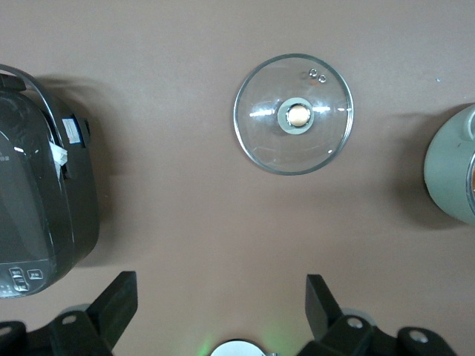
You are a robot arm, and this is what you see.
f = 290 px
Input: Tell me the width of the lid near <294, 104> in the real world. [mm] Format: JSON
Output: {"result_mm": 241}
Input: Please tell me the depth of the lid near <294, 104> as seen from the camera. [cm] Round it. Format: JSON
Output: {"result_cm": 53}
